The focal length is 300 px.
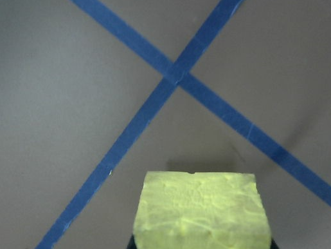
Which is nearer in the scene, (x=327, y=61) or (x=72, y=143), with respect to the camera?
(x=327, y=61)

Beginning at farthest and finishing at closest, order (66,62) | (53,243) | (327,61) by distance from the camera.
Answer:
(53,243) > (66,62) > (327,61)

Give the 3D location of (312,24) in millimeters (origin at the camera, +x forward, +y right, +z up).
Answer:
(158, 79, 53)

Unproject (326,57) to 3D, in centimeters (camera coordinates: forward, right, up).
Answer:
(16.1, 8.8, 3.7)

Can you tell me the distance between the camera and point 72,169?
19.9cm

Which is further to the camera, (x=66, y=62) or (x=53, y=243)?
(x=53, y=243)

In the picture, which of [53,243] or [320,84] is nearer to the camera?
[320,84]

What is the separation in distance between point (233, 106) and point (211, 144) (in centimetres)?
2.7

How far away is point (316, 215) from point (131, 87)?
14.0cm

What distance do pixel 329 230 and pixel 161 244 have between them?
0.12 m

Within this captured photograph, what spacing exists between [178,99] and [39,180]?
11.0 centimetres

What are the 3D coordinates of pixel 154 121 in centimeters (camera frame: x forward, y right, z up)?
(18.3, -0.7, 0.2)

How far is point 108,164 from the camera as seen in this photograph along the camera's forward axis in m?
0.20

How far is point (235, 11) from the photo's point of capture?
6.36 inches

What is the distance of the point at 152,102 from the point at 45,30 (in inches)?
2.98

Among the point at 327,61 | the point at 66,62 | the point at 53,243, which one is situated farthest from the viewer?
the point at 53,243

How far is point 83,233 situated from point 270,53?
0.17m

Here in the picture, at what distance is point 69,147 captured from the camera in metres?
0.20

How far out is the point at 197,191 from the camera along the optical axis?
0.15 metres

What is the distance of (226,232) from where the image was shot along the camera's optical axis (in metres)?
0.12

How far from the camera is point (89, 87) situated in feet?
0.60

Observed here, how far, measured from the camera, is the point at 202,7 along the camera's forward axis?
0.16 m

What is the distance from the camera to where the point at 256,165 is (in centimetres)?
18.1
